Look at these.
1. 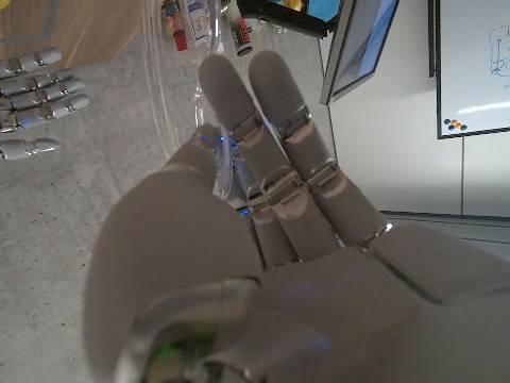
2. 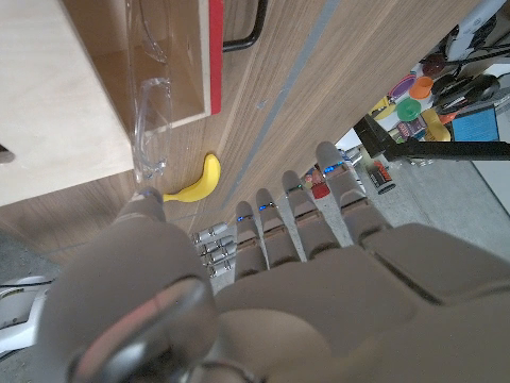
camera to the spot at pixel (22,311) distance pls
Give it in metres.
approximately 0.30 meters
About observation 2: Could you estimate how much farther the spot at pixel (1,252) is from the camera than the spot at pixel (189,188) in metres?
approximately 0.15 meters
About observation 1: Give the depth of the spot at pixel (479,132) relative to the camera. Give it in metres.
approximately 1.59 meters
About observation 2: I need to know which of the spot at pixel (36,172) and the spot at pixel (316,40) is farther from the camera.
the spot at pixel (316,40)
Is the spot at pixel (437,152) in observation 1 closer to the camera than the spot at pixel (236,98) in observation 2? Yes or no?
no
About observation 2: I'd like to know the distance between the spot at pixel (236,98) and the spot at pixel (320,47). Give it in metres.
approximately 0.12 meters
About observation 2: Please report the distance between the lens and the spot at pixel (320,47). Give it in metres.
approximately 0.33 meters
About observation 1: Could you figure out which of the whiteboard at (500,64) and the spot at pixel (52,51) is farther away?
the whiteboard at (500,64)
